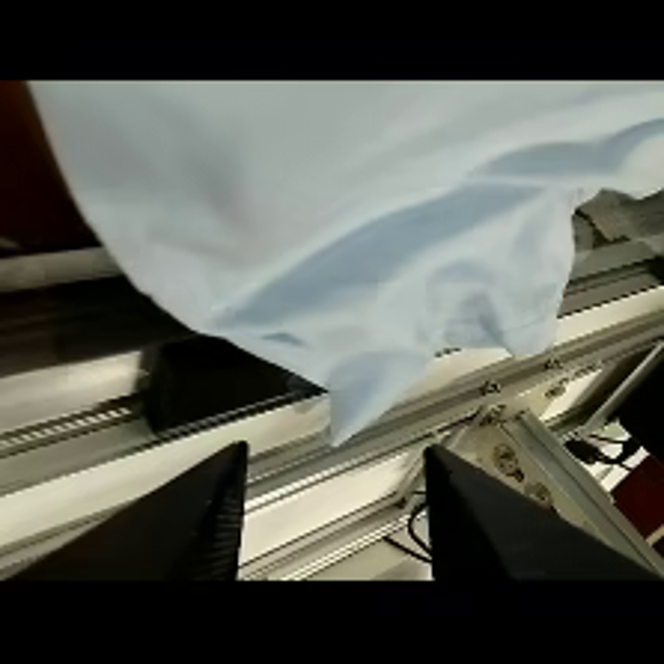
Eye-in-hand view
Distance of the spot at pixel (x=501, y=385) from the lens, in inches?
around 17.9 inches
Give me the depth of the spot at pixel (x=260, y=531). Answer in inches.
around 16.4 inches
Who's closer to the camera, the spot at pixel (x=168, y=254) or the spot at pixel (x=58, y=457)?
the spot at pixel (x=168, y=254)
How distant is the spot at pixel (x=168, y=254) from the spot at pixel (x=96, y=269), in inches?
around 0.8 inches
is the spot at pixel (x=582, y=284) behind the spot at pixel (x=96, y=269) depth-wise
yes
